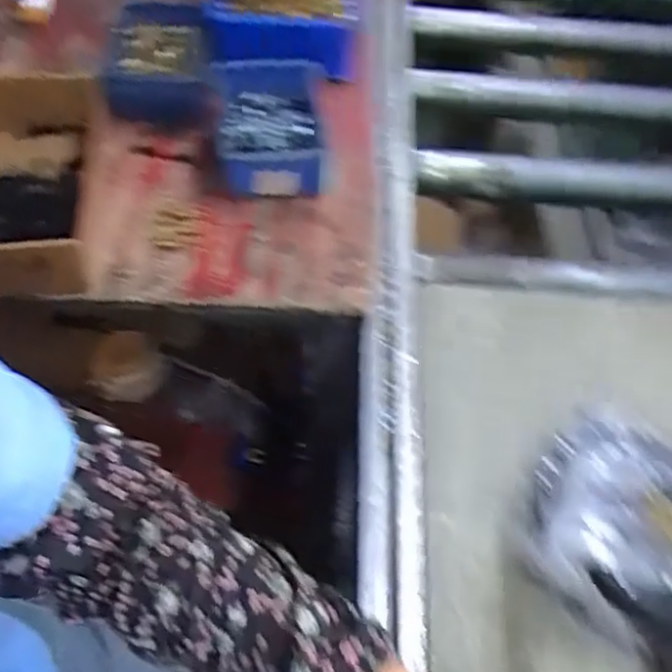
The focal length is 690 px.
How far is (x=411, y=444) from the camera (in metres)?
0.51

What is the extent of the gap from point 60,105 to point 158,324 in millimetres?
296

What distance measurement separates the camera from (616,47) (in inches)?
36.83

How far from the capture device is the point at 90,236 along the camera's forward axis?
1.828 ft

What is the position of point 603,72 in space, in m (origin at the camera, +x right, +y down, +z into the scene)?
(0.375, -0.369, 0.967)

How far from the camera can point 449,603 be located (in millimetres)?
439

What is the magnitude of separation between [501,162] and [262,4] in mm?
290

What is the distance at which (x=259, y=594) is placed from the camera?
1.131 feet

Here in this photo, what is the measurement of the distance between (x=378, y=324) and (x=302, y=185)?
0.454 ft

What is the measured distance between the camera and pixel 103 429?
371 millimetres

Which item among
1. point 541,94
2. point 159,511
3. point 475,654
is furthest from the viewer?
point 541,94

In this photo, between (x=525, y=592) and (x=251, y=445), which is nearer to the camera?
(x=525, y=592)

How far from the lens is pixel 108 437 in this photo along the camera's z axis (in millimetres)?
371

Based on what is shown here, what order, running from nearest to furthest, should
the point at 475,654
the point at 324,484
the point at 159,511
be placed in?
the point at 159,511, the point at 475,654, the point at 324,484

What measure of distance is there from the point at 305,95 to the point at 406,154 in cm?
15.1

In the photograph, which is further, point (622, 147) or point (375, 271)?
point (622, 147)

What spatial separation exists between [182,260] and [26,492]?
0.921 feet

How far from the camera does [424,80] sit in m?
0.82

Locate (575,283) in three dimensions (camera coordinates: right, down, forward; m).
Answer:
(0.218, -0.048, 0.627)

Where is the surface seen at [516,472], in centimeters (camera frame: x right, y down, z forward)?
(12.4, 9.4, 47.5)

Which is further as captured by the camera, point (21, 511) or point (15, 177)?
point (15, 177)

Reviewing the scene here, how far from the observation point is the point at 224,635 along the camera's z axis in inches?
13.35

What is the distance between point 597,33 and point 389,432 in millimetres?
709
